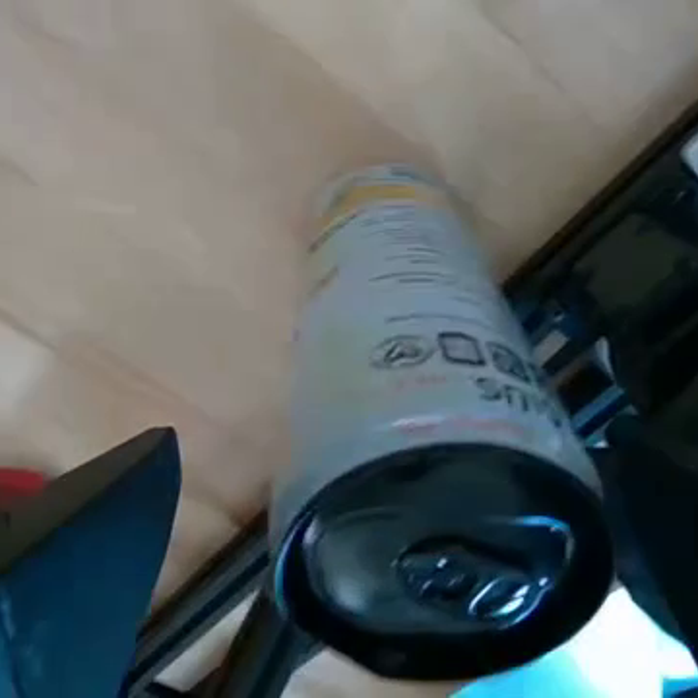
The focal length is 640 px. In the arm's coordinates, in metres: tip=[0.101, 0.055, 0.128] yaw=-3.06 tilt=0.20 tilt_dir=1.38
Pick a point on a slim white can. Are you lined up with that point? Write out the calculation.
Slim white can: at (435, 466)
Going straight down, the gripper lands at: (415, 459)
Gap right in the image ≈ 0.002 m
Gap up in the image ≈ 0.010 m
Image right, in the arm's axes = (cos(yaw), sin(yaw)) = (cos(-3.06), sin(-3.06)) = (-0.997, -0.082)
Image up, in the arm's axes = (-sin(yaw), cos(yaw)) = (0.082, -0.997)
Move = gap right * image right + gap up * image up = 0.002 * (-0.997, -0.082) + 0.010 * (0.082, -0.997) = (-0.001, -0.010) m
Goal = tip + move = (0.101, 0.055) + (-0.001, -0.010) = (0.100, 0.045) m
Distance to move = sqrt((-0.001)^2 + (-0.010)^2) = 0.010 m
Lined up (within 0.02 m)? 0.010 < 0.02, so yes
